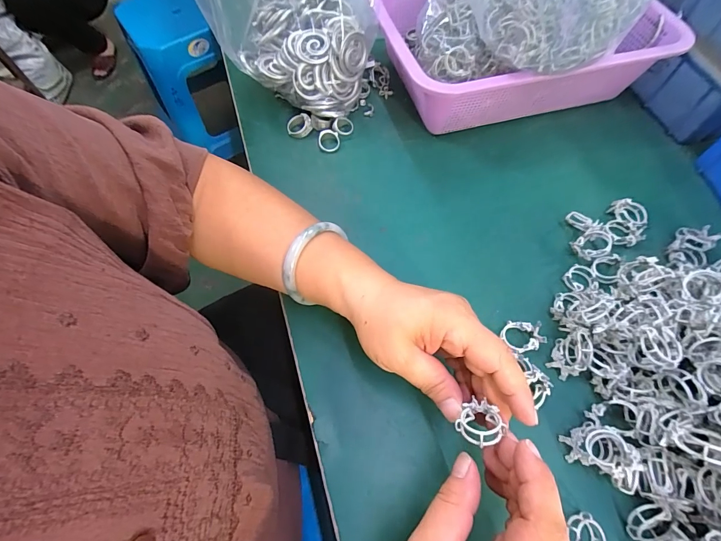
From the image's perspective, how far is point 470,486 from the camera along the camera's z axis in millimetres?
191

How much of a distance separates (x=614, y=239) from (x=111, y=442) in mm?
400

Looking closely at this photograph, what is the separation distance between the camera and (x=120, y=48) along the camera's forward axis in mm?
1576

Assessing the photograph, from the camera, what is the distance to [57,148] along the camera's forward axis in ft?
0.625

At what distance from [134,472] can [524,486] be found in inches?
7.16

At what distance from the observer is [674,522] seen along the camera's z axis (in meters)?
0.216

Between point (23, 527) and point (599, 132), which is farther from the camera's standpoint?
point (599, 132)

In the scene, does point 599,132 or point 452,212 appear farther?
point 599,132

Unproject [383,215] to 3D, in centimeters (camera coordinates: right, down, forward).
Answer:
(2.3, -5.4, 34.8)

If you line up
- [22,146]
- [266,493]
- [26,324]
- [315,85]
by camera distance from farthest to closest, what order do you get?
[315,85], [266,493], [22,146], [26,324]

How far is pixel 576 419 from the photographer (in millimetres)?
262

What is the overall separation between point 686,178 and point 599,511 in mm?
347

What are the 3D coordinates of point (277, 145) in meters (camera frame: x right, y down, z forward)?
(-0.093, -0.140, 0.393)

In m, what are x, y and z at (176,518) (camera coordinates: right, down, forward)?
(-0.088, 0.118, 0.168)

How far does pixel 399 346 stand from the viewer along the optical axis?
21.9 cm

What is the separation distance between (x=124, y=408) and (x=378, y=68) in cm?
42.7

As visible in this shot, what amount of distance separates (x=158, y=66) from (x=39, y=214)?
3.235 ft

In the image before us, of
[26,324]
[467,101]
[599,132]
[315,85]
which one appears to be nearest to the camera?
[26,324]

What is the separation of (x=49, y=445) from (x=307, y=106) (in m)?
0.357

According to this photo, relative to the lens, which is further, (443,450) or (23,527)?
(443,450)

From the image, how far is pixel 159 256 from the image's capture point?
0.261 metres

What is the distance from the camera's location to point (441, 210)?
0.351 m

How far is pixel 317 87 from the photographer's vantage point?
37.3 centimetres
